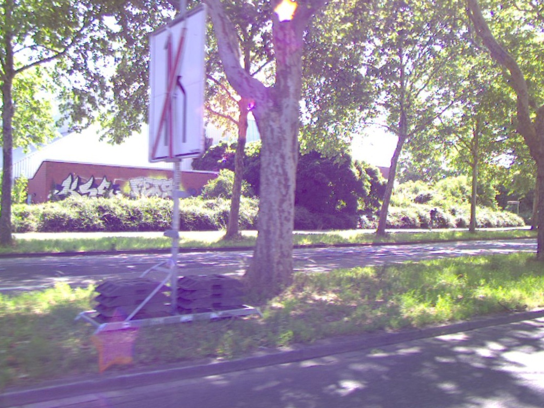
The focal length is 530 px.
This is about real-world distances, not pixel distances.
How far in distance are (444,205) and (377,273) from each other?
44690 mm

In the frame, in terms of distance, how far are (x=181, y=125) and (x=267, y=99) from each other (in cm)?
272

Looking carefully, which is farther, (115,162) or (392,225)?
(392,225)

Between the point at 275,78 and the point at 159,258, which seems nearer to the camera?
the point at 275,78

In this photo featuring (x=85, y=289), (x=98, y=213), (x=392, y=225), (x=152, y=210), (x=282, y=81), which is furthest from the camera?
(x=392, y=225)

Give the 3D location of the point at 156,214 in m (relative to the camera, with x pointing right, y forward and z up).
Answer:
(-6.56, 29.14, -0.56)

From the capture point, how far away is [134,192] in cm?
3536

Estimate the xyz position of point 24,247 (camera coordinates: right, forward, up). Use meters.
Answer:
(-7.93, 16.02, -1.34)

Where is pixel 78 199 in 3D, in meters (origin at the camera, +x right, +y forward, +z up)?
(-10.44, 27.44, 0.26)

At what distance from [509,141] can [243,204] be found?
2154 cm

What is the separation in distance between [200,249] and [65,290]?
441 inches

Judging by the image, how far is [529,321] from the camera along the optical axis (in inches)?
297

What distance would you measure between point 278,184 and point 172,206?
891 inches

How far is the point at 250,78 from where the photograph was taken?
332 inches

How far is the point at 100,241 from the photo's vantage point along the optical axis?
18076mm

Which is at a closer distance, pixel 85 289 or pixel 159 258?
pixel 85 289

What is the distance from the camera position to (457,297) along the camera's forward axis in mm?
7969

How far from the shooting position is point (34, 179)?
3144cm

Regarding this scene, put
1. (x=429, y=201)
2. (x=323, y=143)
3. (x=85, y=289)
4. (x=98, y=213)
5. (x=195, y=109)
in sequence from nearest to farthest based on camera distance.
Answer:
(x=195, y=109) → (x=85, y=289) → (x=98, y=213) → (x=323, y=143) → (x=429, y=201)

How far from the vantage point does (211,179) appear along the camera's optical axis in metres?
38.0

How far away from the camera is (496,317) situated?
7.71 metres

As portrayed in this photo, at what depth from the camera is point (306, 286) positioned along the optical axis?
8.18 meters

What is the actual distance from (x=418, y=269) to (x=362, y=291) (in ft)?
12.0
